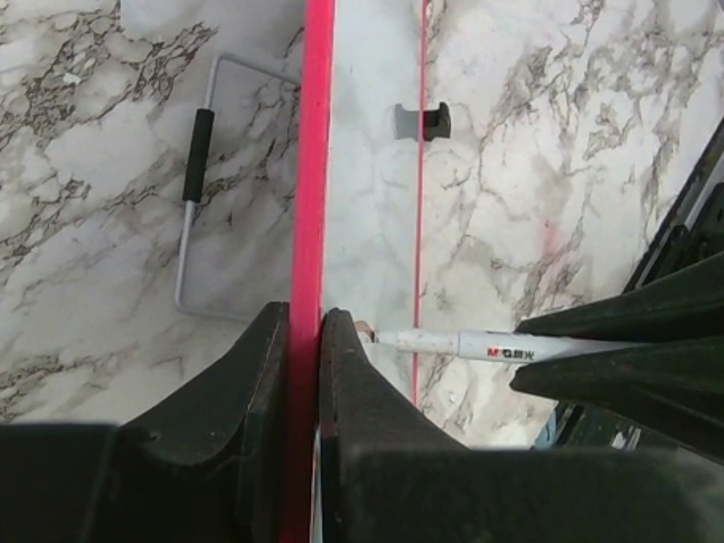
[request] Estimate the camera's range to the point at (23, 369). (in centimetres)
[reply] The depth is 29.2 cm.
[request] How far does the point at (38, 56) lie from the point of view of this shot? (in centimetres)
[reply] That's 30.3 cm.
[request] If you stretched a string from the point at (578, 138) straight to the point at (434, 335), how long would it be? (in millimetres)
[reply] About 398 mm.
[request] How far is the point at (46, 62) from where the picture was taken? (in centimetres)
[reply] That's 30.5 cm.
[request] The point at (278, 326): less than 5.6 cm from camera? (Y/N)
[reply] N.
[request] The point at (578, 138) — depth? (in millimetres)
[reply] I'd say 548 mm.
